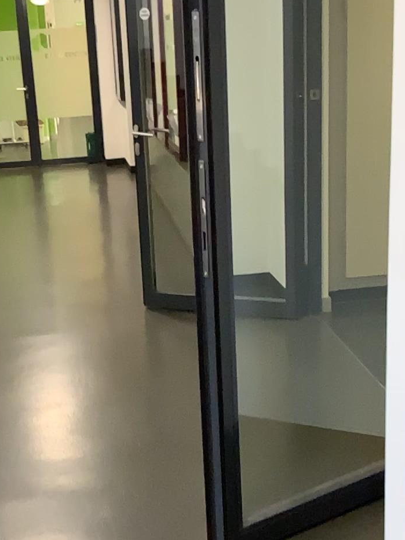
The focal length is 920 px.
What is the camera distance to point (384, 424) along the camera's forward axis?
2.32 metres

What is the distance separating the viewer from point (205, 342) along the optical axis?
8.46 ft

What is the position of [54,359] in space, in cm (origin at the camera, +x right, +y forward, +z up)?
(-77, 472, -46)

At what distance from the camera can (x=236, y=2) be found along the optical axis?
4.73m

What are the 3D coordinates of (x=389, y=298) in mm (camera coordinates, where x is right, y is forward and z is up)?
(448, 2268, -70)

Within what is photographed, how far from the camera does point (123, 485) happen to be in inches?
130

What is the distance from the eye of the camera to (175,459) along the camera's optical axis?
3542 mm

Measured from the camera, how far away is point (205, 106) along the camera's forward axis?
244 centimetres

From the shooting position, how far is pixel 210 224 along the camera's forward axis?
8.22 ft

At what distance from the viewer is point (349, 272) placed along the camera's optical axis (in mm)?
3267

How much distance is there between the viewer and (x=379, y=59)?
3036 millimetres
